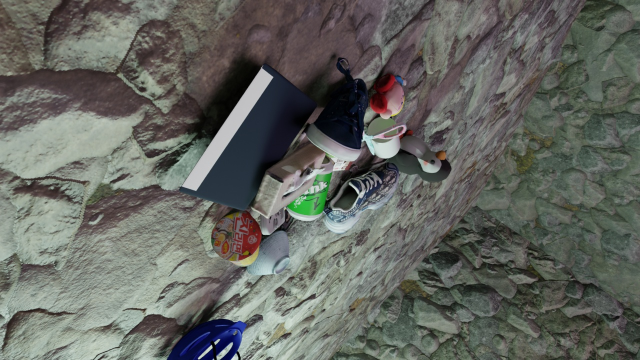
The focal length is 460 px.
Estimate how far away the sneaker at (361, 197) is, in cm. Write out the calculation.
Edge pixels: (323, 222), (398, 170)
Physical size across the line of sight ≈ 25.7 cm
Apparent size = √((398 - 323)² + (222 - 170)²) = 91 px
Depth = focal length · physical size / apparent size = 460 · 25.7 / 91 = 129.9 cm
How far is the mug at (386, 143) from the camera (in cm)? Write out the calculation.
Edge pixels: (380, 117), (380, 158)
Physical size across the line of sight ≈ 11.0 cm
Apparent size = 158 - 117 = 41 px
Depth = focal length · physical size / apparent size = 460 · 11.0 / 41 = 123.4 cm
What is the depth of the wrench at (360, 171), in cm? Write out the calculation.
Edge pixels: (341, 179), (388, 159)
Physical size across the line of sight ≈ 15.3 cm
Apparent size = √((388 - 341)² + (179 - 159)²) = 51 px
Depth = focal length · physical size / apparent size = 460 · 15.3 / 51 = 138.0 cm
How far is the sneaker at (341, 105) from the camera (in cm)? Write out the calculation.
Edge pixels: (361, 78), (328, 154)
Physical size across the line of sight ≈ 15.6 cm
Apparent size = √((361 - 328)² + (154 - 78)²) = 83 px
Depth = focal length · physical size / apparent size = 460 · 15.6 / 83 = 86.5 cm
